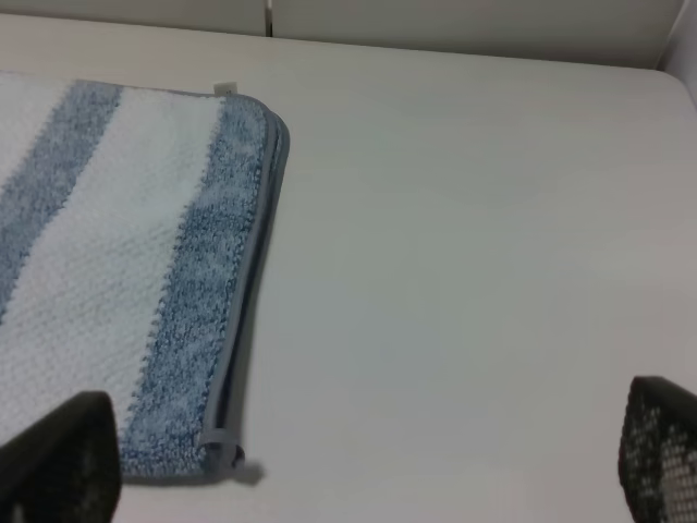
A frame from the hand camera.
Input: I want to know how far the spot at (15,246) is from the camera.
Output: 43.8 cm
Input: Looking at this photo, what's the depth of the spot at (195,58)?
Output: 64.1 cm
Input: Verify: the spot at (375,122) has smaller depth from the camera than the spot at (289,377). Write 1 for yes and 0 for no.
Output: 0
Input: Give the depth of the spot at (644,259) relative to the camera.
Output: 50.6 cm
